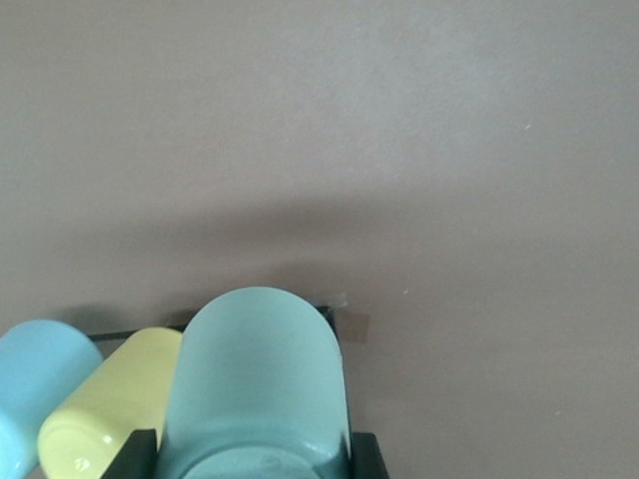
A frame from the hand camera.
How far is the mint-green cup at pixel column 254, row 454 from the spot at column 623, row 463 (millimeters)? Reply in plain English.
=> Estimated: 382 mm.
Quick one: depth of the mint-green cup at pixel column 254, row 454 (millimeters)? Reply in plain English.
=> Maybe 133 mm.
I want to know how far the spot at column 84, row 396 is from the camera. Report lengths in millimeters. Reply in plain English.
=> It's about 246 mm away.
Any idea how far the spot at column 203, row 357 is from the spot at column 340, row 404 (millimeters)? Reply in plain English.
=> It comes to 50 mm.
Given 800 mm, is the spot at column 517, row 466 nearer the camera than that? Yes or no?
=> yes
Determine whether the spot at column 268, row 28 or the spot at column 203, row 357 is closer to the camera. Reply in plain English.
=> Pretty sure it's the spot at column 203, row 357.
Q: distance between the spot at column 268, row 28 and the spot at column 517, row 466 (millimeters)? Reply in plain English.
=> Close to 374 mm.
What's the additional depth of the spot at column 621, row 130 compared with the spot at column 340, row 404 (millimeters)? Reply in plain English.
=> Around 185 mm, I think.
